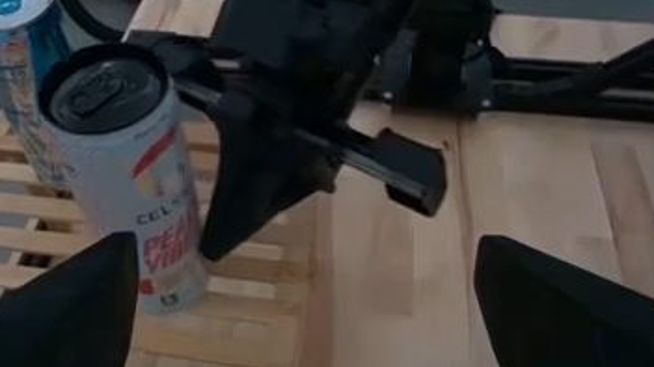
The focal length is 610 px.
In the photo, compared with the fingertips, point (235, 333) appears lower.
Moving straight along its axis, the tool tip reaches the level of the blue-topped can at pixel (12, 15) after 9 inches.
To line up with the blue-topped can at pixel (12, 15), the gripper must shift left.
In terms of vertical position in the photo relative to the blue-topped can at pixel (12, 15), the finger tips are further down.
